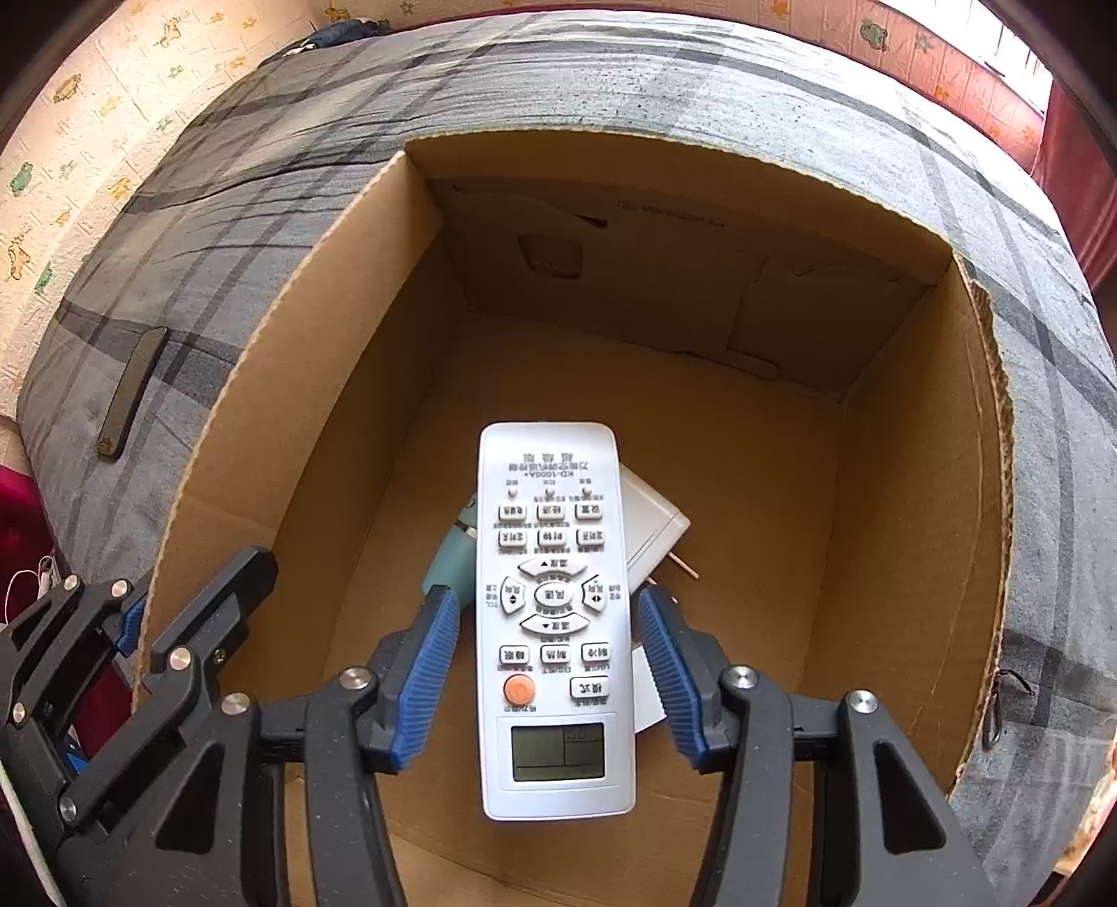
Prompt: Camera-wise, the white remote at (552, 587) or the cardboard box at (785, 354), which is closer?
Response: the white remote

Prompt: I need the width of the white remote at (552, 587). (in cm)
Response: 4.2 cm

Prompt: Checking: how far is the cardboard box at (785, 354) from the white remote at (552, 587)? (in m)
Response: 0.153 m

